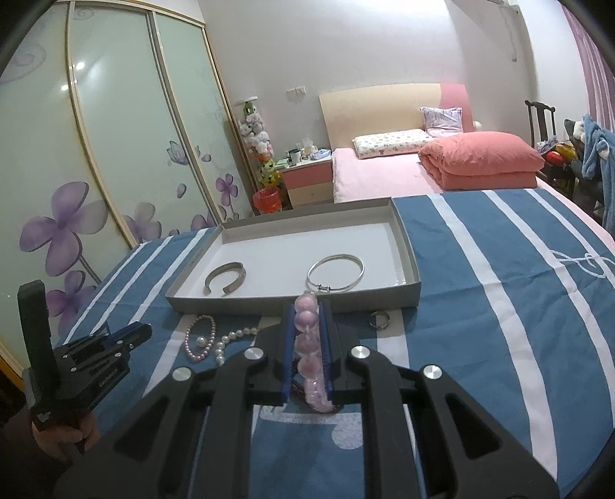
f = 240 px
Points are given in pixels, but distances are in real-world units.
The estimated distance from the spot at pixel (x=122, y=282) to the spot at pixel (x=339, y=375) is 0.59 metres.
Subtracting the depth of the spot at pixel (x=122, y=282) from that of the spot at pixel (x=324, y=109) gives 1.44 metres.
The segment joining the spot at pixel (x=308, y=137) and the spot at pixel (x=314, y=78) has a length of 0.61 metres.
